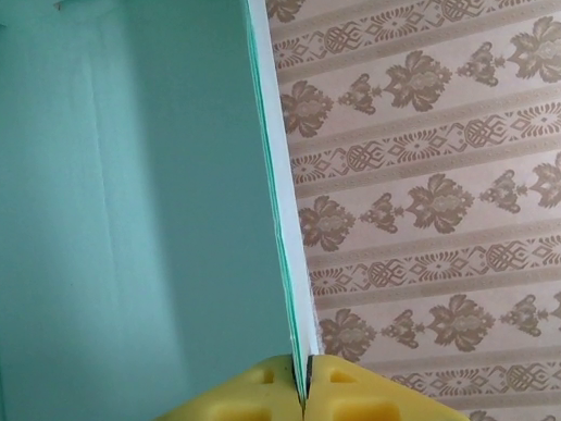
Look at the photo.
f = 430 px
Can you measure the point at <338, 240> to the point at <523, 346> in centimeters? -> roughly 24.1 centimetres
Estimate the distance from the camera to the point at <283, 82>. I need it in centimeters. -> roughly 52.1 centimetres
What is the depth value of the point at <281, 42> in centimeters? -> roughly 51.9 centimetres
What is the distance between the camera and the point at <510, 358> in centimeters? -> roughly 46.9 centimetres
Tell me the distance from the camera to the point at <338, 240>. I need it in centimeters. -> roughly 51.6 centimetres
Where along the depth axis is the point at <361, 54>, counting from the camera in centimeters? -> roughly 49.3 centimetres
